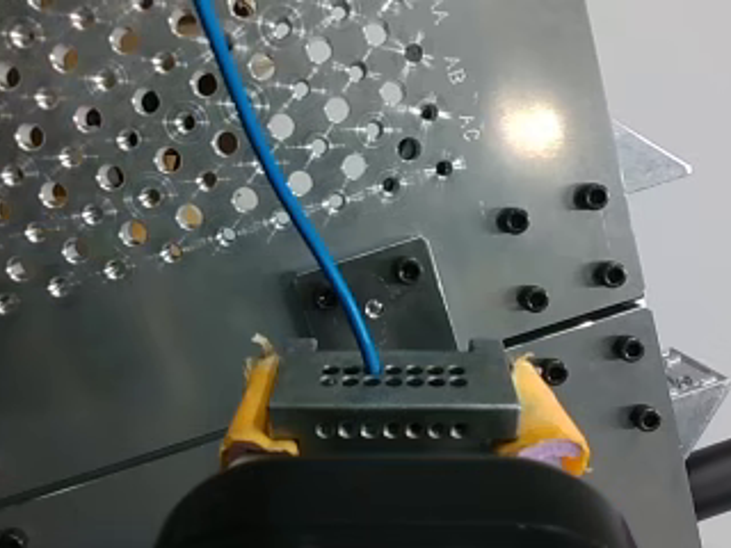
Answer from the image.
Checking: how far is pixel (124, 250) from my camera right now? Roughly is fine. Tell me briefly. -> Around 24 cm.
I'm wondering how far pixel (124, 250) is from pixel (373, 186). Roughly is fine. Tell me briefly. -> Looks like 9 cm.
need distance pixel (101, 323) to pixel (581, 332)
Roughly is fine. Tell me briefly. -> Just about 18 cm.
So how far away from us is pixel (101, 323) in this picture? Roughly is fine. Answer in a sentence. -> Its depth is about 25 cm.
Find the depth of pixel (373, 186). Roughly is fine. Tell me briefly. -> Depth: 24 cm.
